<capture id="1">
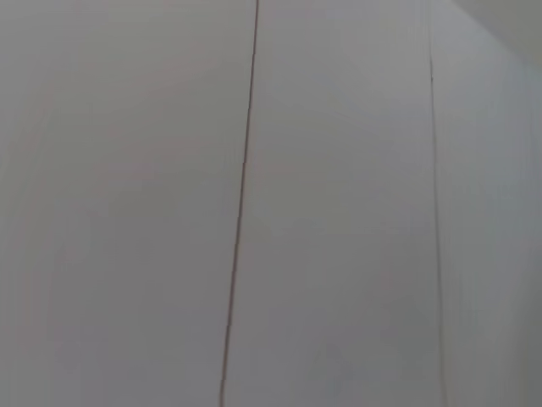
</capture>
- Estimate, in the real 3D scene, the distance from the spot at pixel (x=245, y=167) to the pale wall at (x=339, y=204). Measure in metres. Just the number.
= 0.162
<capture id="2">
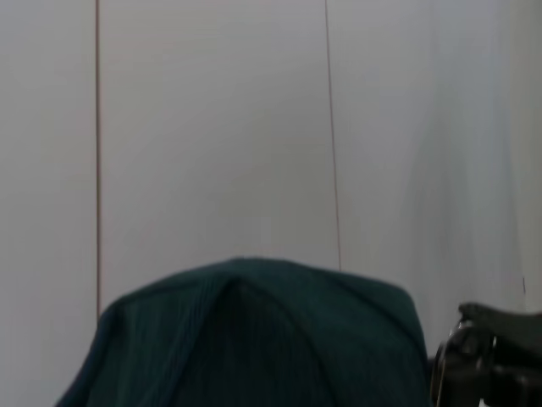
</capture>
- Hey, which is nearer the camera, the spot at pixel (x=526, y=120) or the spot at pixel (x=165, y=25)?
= spot at pixel (x=165, y=25)
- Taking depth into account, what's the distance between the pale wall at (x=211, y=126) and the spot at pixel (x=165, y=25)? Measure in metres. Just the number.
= 0.122
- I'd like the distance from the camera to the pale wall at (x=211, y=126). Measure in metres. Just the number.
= 0.611
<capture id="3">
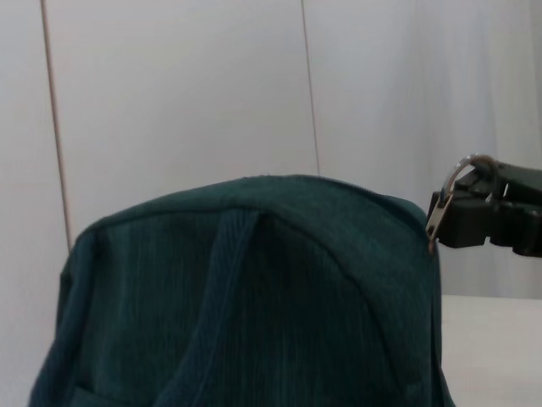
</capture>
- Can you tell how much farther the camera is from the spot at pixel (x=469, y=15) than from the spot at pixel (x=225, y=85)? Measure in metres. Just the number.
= 0.573
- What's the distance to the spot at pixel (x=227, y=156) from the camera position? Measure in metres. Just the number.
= 0.614
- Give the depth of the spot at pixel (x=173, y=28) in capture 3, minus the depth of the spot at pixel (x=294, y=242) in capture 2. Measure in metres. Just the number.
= -0.132
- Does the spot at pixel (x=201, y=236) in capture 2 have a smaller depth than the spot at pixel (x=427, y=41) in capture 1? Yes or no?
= yes
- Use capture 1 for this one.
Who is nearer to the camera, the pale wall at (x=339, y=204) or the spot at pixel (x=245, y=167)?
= spot at pixel (x=245, y=167)
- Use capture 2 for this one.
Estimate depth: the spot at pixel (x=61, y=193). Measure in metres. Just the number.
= 0.473
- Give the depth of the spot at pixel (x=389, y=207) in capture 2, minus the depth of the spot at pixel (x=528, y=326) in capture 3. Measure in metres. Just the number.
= 0.208
